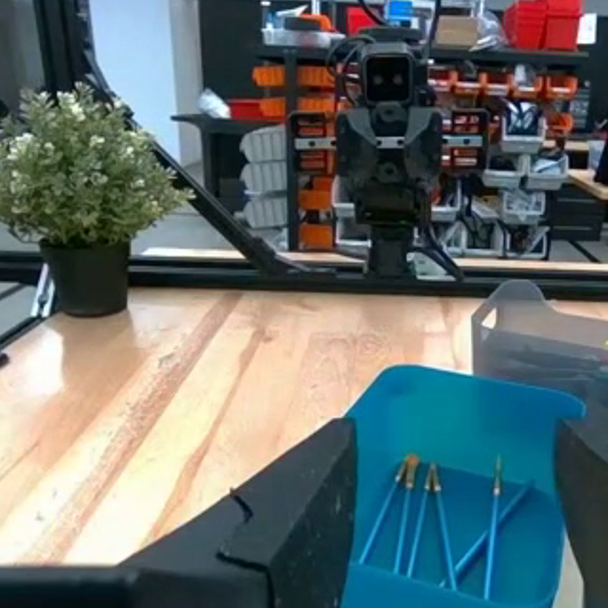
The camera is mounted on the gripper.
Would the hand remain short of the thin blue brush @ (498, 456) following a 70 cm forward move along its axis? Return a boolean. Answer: False
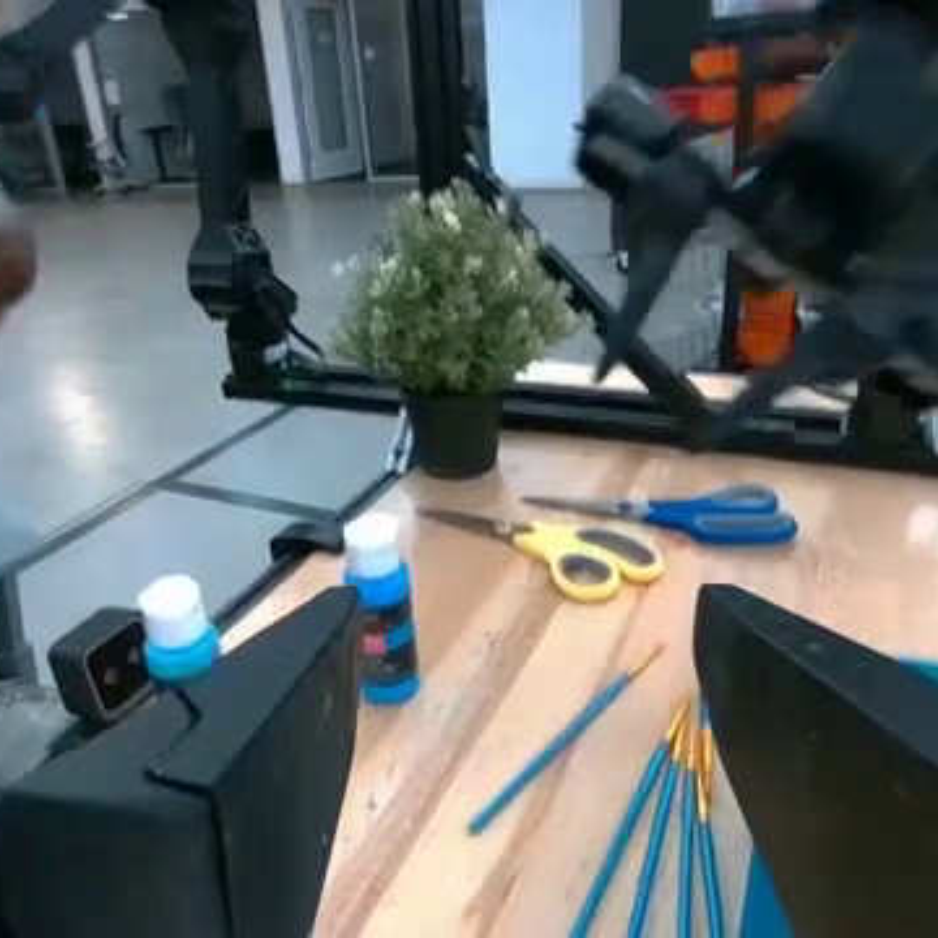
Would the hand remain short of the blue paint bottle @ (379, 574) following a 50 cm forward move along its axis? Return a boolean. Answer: False
